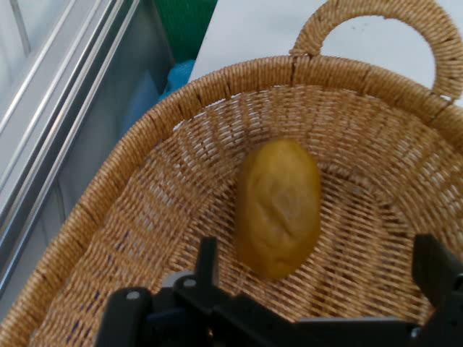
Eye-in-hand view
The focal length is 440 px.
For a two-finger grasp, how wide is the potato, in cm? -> 5.3
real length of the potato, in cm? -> 9.0
